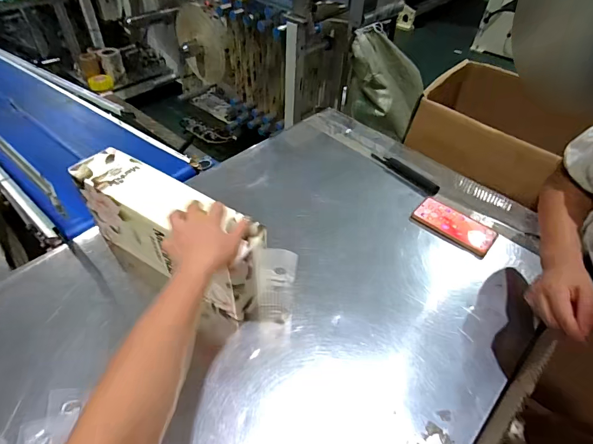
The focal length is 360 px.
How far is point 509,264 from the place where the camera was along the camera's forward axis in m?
0.70

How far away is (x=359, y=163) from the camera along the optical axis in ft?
2.77

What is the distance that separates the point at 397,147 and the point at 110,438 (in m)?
0.85

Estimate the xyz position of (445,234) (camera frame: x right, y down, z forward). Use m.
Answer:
(0.303, 0.026, 0.740)

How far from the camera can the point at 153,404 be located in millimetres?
301

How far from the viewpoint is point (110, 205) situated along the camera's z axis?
57.7 cm

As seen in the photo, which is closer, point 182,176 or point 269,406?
point 269,406

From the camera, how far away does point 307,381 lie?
54.0cm

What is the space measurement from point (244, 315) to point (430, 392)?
30.3 cm

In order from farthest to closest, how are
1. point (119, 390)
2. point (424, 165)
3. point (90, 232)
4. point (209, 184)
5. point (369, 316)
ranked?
point (424, 165) → point (209, 184) → point (90, 232) → point (369, 316) → point (119, 390)

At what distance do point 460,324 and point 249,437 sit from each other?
1.228 feet

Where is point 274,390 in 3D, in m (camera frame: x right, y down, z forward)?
(-0.033, 0.245, 0.526)

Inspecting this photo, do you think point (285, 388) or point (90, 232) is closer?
point (285, 388)

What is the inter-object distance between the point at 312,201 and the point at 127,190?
368 millimetres

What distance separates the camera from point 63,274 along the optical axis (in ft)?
2.12

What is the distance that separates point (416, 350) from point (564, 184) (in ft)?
1.22

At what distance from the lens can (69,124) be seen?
1105mm

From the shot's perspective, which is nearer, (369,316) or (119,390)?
(119,390)

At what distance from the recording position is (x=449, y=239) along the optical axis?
0.73m

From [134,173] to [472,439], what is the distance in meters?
0.64

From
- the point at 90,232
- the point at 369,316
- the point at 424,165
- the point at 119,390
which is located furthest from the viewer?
the point at 424,165

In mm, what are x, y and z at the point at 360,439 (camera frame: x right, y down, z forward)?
(86, 293, 488)

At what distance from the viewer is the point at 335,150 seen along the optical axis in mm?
877
